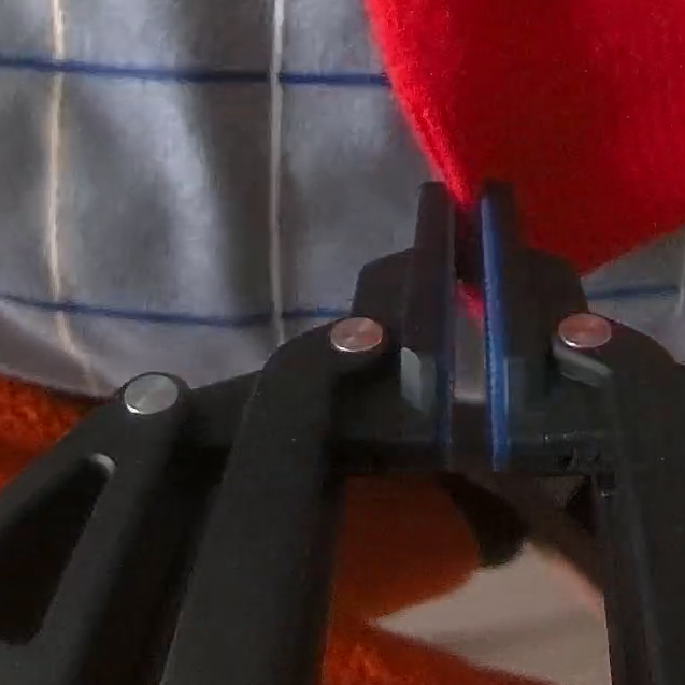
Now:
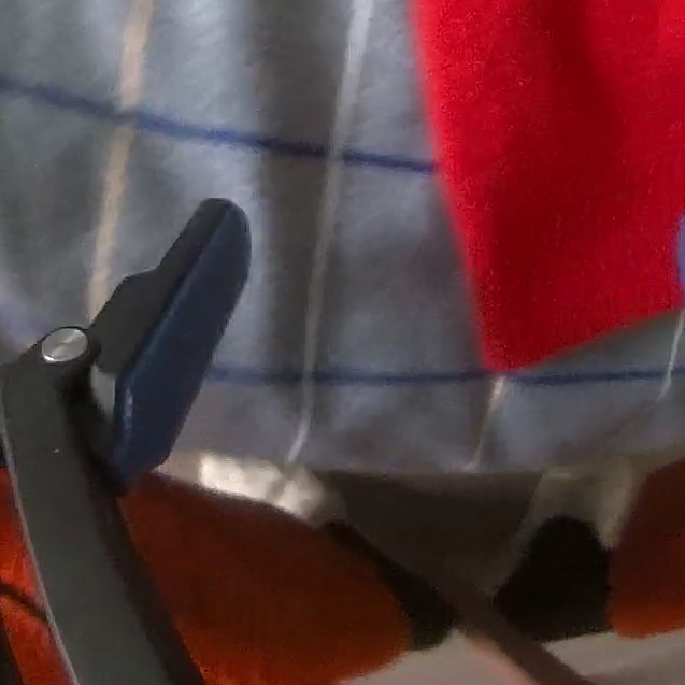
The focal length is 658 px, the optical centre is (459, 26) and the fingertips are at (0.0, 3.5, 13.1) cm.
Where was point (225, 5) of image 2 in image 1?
out of view
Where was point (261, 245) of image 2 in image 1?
[207, 182]
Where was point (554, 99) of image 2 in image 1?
out of view
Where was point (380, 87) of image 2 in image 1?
out of view
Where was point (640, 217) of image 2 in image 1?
[628, 115]
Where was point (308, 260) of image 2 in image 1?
[262, 193]
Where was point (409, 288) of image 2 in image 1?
[371, 210]
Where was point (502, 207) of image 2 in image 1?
[464, 114]
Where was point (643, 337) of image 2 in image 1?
[648, 250]
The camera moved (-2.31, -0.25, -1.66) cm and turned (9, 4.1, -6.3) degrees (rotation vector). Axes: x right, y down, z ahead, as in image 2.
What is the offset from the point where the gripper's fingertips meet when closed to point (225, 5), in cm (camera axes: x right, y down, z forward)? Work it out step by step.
Same point in image 1: out of view, so can't triangulate
Depth by eye ≈ 14.1 cm
Right of the camera ≈ -5.3 cm
Down from the camera ≈ -0.5 cm
From the fingertips = (right, down, depth) − fingertips = (-5.3, -0.5, 14.1) − (0.0, 3.5, 13.1) = (-5.3, -4.0, 1.0) cm
Between the fingers? no
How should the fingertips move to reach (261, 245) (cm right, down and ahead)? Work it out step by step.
Same point in image 1: (207, 182)
Lens distortion: noticeable, but triangulation still works here
Corrected for the turn = (207, 182) rotated by (-9, -4.1, 6.3) degrees = (114, 269)
Shift in x = 114 − 261 = -147 px
Pixels from centre = 114 − 459 = -345 px
Depth = (focal length × move right − pixels from centre × move ahead) ÷ shift = (658 × (-2.31) − (-345) × (-1.66)) ÷ (-147) = (-1519.98 − 572.7) ÷ (-147) = -2092.68 ÷ (-147) = 14.2 cm
Right of the camera ≈ -4.6 cm
Down from the camera ≈ 5.1 cm
From the fingertips = (right, down, depth) − fingertips = (-4.6, 5.1, 14.2) − (0.0, 3.5, 13.1) = (-4.6, 1.6, 1.1) cm
Between the fingers? no
